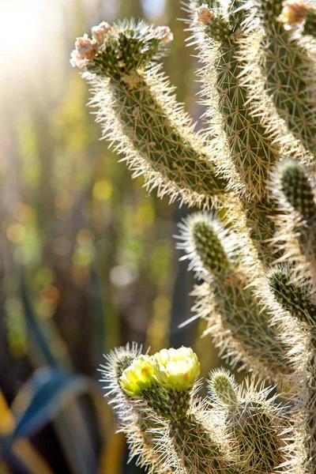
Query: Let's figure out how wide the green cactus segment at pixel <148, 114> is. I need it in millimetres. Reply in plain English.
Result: 58 millimetres
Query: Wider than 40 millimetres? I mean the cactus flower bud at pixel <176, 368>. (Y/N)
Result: N
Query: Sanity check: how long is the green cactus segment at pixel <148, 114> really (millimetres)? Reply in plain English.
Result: Approximately 145 millimetres.
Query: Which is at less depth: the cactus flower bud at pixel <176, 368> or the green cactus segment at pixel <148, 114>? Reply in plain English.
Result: It looks like the cactus flower bud is nearer.
